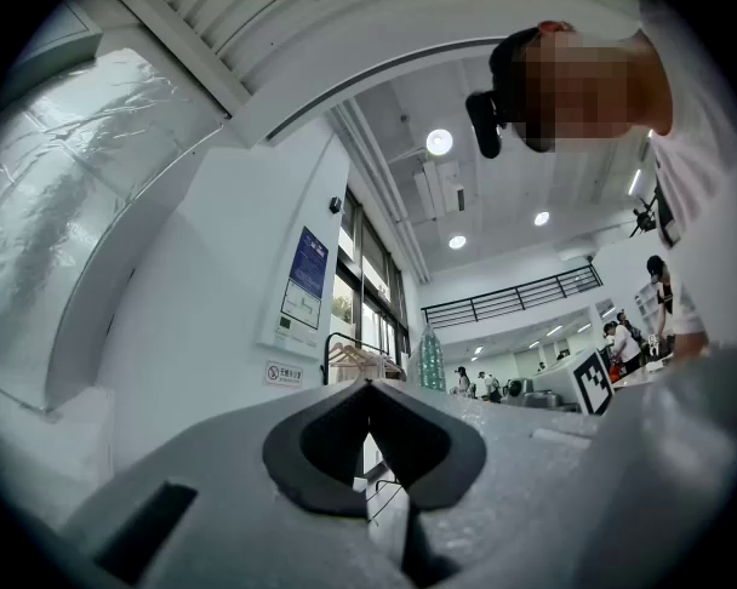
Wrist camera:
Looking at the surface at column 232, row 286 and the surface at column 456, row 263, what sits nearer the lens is the surface at column 232, row 286.
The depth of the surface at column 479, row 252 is 5.69 metres.
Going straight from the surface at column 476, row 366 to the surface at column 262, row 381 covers 6.95 metres.
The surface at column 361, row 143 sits 2.56 metres from the camera.
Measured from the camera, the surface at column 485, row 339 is 5.05 metres away.
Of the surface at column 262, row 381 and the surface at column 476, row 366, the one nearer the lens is the surface at column 262, row 381.
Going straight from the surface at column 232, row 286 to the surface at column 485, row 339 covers 6.23 metres.
